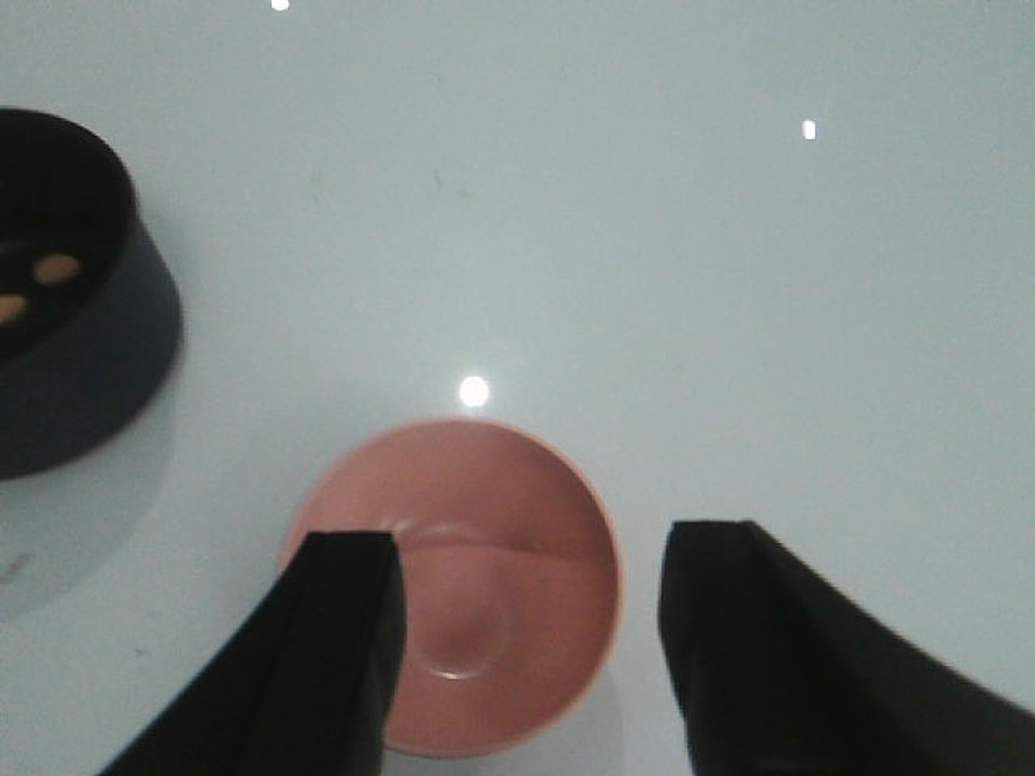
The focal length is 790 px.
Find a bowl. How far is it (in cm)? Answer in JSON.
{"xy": [497, 524], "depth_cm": 36.8}
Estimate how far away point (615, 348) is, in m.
0.44
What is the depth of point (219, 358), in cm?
43.0
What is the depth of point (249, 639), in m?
0.09
